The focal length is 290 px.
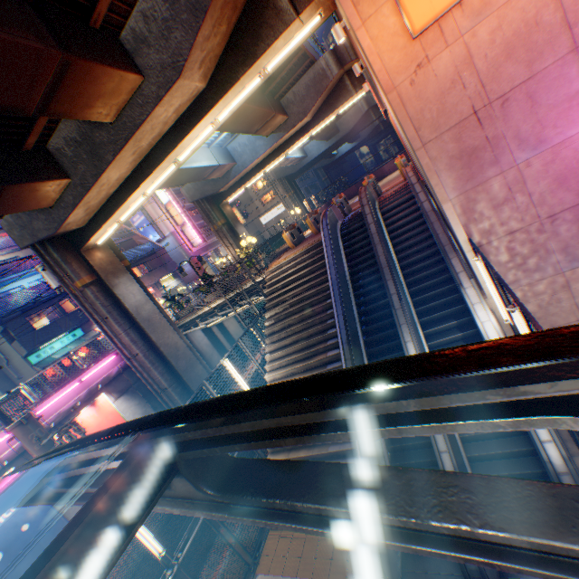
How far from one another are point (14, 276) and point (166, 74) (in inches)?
1021

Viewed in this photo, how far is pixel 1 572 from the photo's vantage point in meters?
10.4

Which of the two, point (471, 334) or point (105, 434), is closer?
point (105, 434)

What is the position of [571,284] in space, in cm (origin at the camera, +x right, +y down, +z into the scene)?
(717, -13, 737)

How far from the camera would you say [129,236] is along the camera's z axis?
35375 mm

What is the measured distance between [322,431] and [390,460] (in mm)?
8468

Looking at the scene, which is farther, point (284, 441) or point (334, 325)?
point (334, 325)

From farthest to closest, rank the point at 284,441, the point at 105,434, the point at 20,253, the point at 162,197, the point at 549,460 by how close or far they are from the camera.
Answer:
the point at 162,197, the point at 20,253, the point at 549,460, the point at 105,434, the point at 284,441

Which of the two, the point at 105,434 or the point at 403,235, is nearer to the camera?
the point at 105,434

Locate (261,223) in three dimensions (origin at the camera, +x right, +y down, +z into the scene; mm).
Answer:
(-6134, -14118, 62312)

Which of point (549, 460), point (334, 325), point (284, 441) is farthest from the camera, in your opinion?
point (334, 325)

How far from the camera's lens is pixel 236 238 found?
27766 mm

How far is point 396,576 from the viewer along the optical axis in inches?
248

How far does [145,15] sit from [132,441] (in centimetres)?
1119

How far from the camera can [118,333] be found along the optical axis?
15891 mm

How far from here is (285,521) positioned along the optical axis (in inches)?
73.9

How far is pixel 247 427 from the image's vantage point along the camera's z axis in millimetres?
1565

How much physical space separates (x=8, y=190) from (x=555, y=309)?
1735 centimetres

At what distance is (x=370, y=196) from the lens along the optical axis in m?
12.8

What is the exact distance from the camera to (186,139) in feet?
36.1

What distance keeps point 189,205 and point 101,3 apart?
126 ft

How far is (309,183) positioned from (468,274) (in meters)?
62.5

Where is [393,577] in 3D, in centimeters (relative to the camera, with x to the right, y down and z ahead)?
(224, 617, 620)
